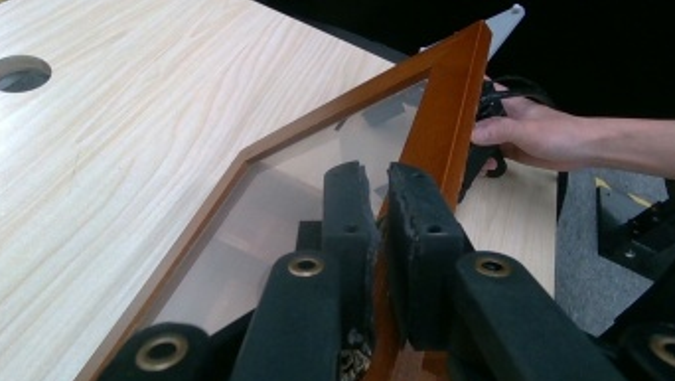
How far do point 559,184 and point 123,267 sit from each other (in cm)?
44.7

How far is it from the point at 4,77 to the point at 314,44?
0.32 m

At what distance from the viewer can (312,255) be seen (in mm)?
76

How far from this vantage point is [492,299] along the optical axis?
0.07 meters

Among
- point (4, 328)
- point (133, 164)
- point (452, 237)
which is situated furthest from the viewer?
point (133, 164)

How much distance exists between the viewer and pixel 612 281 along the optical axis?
1.35 metres

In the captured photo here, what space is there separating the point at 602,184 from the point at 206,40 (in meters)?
1.59

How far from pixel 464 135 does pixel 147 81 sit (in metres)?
0.36

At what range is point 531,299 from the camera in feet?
0.21

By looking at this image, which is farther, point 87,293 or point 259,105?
point 259,105

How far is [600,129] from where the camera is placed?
366mm

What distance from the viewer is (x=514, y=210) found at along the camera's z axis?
0.43 meters

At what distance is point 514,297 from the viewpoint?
65 millimetres

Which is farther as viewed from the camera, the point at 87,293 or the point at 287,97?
the point at 287,97

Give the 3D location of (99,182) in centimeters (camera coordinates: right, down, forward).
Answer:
(-18.9, -0.6, 33.7)

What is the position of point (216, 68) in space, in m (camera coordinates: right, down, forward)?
(-0.128, -0.129, 0.445)

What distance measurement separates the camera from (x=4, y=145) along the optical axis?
1.095 feet
